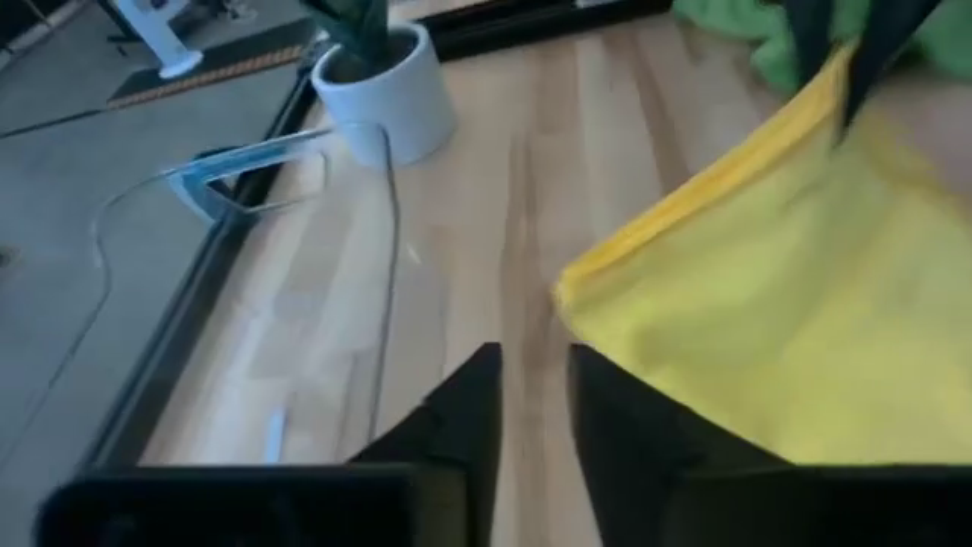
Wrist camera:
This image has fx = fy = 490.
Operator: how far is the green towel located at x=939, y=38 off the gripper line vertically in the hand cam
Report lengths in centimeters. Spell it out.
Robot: up: nine centimetres
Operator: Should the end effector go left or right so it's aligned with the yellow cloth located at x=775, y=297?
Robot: right
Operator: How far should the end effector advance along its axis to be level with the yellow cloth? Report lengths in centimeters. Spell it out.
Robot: twelve centimetres
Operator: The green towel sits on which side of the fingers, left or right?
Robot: right
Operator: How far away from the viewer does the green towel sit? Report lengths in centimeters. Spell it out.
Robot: twenty-nine centimetres
